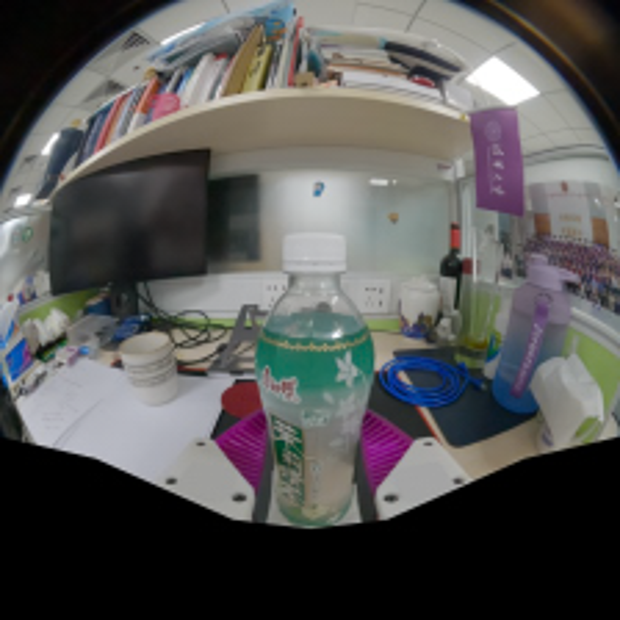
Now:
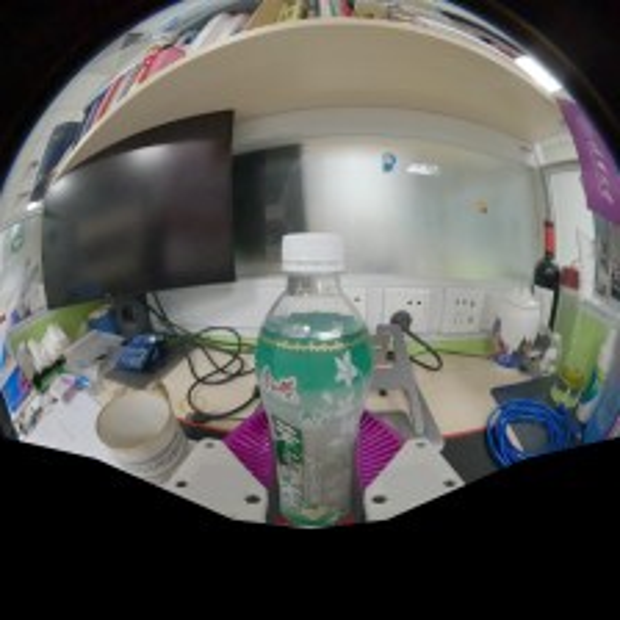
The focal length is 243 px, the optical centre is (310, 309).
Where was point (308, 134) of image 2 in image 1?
[262, 167]
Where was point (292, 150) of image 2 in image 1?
[251, 179]
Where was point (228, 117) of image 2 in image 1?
[206, 154]
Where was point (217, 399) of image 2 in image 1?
[189, 355]
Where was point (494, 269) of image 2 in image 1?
[404, 265]
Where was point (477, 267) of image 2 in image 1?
[388, 264]
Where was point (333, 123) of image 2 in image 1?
[280, 159]
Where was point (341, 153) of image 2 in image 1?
[285, 182]
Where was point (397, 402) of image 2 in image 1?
hidden
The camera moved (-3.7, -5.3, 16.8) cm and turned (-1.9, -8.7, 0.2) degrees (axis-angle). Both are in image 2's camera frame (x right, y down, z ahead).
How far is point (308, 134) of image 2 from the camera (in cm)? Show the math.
In image 1: (262, 167)
Lens distortion: too large to triangulate
Estimated depth ~ 35.3 cm
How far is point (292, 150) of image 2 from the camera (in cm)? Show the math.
In image 1: (251, 179)
Lens distortion: too large to triangulate
Estimated depth ~ 37.4 cm
